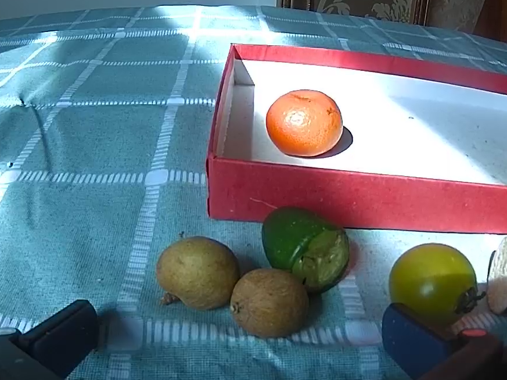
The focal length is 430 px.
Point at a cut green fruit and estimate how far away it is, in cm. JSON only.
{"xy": [302, 243], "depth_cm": 16.0}
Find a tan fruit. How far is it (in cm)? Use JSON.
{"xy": [269, 304], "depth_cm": 14.1}
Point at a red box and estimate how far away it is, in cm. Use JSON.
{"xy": [453, 125], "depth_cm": 30.9}
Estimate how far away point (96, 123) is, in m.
0.289
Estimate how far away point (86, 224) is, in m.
0.198
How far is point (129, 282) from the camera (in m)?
0.170
